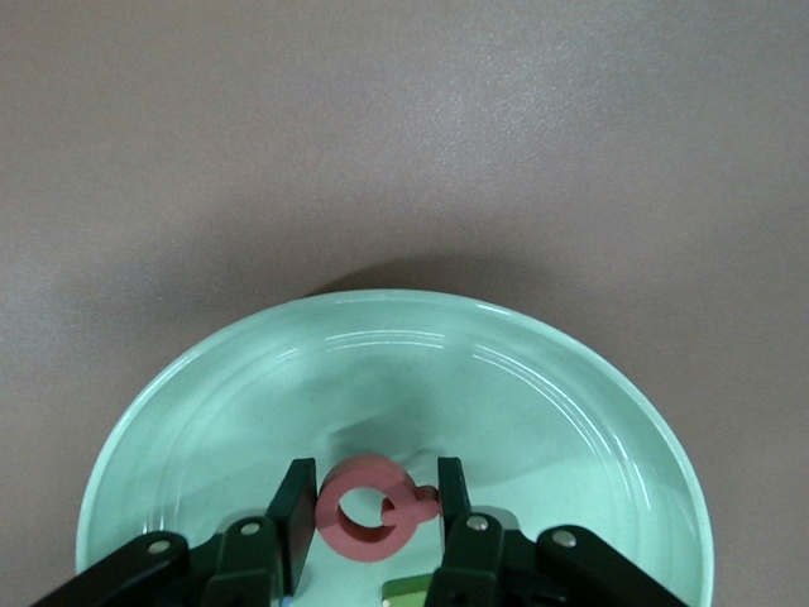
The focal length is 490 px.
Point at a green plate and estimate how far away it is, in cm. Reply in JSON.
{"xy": [411, 378], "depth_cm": 15.8}
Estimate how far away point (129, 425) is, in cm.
14.3
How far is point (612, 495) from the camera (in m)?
0.160
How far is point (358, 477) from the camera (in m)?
0.143
